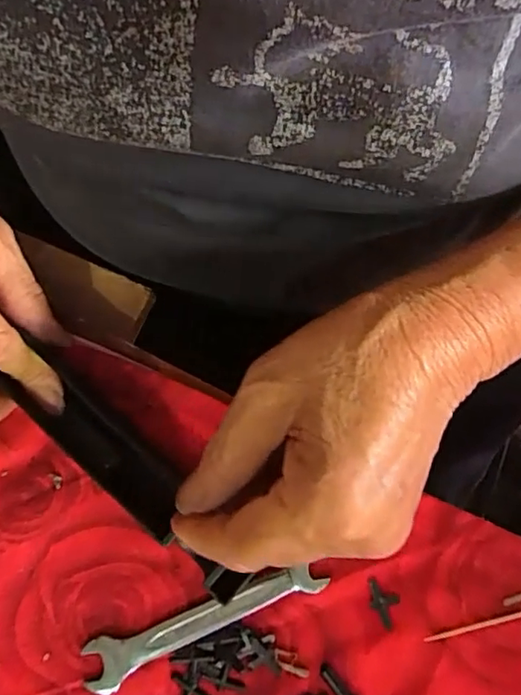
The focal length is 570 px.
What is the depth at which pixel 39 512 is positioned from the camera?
0.28 meters

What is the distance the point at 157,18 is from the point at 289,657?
0.862 feet

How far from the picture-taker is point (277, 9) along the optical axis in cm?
14.8

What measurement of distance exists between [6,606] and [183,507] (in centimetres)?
11.6

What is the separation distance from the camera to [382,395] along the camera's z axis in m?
0.19

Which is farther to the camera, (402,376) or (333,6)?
(402,376)

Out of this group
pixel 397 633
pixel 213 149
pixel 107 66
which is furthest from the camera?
pixel 397 633

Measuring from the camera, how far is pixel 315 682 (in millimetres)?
264

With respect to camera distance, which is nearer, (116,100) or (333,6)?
(333,6)

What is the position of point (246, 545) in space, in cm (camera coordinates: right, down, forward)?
(-0.5, 6.6, 19.6)

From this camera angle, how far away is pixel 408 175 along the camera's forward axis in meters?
0.20

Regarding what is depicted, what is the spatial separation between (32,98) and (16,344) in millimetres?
106

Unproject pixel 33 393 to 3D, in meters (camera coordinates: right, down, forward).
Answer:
(-0.105, 0.021, 0.268)

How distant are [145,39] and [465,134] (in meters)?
0.11

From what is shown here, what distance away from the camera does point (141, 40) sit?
17.1 cm

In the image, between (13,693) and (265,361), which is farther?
(13,693)

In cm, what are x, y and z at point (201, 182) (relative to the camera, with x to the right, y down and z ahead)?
(-2.5, -6.9, 23.7)

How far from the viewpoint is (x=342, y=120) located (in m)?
0.19

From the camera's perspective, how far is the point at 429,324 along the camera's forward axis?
7.65 inches

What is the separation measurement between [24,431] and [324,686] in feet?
0.60

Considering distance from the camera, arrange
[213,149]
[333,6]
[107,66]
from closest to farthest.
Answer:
[333,6], [107,66], [213,149]

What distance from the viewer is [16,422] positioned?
0.29m

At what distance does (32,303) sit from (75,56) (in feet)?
0.41
